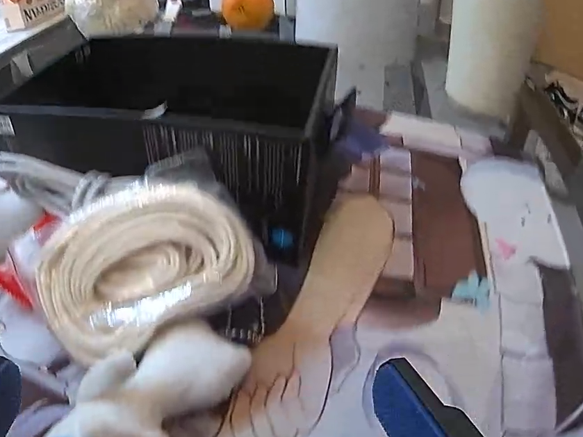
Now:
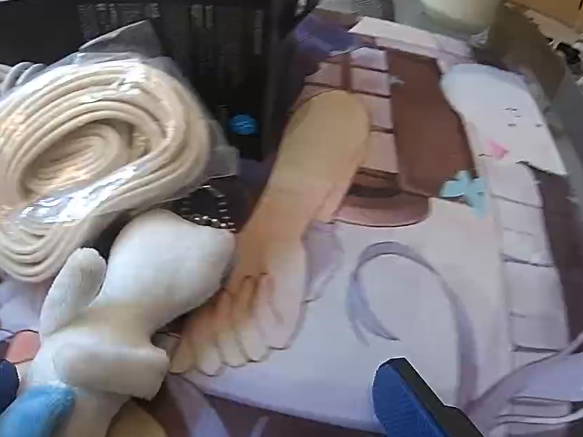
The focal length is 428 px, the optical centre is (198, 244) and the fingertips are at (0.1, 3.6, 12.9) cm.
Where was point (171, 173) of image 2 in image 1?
[222, 288]
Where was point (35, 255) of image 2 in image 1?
[104, 348]
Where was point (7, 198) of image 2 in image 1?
[81, 298]
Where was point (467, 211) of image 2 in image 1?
[474, 310]
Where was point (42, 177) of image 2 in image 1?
[113, 283]
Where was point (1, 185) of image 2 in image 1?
[75, 286]
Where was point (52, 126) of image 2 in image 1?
[121, 242]
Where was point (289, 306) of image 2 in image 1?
[313, 397]
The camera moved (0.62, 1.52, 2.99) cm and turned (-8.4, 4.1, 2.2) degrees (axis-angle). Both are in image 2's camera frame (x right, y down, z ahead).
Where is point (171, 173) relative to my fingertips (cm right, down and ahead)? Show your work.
Match in image 1: (222, 288)
Lens distortion: small
Without the rotation = (222, 288) rotated by (8.4, -4.1, -2.2) degrees = (192, 225)
Disparity in y = 225 - 173 = 52 px
Pixels from centre = 225 - 244 = -19 px
Depth = (focal length * move down - pixels from centre * move ahead) / disparity = (428 * 1.52 - (-19) * 2.99) / 52 = (650.56 - (-56.81)) / 52 = 707.37 / 52 = 13.6 cm
Right of the camera = (x - centre x) * depth / focal length = (171 - 198) * 13.6 / 428 = -0.9 cm
Down from the camera = (y - centre y) * depth / focal length = (173 - 244) * 13.6 / 428 = -2.3 cm
Offset = (right, down, depth) - fingertips = (-0.9, -2.3, 13.6) - (0.1, 3.6, 12.9) = (-1.0, -5.9, 0.7) cm
Between the fingers? no
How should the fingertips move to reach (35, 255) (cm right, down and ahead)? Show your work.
Match in image 1: (104, 348)
Lens distortion: too large to triangulate
Depth: about 13.2 cm
Right of the camera: about -5.3 cm
Down from the camera: about 0.4 cm
Offset = (right, down, depth) - fingertips = (-5.3, 0.4, 13.2) - (0.1, 3.6, 12.9) = (-5.4, -3.2, 0.3) cm
Between the fingers? no
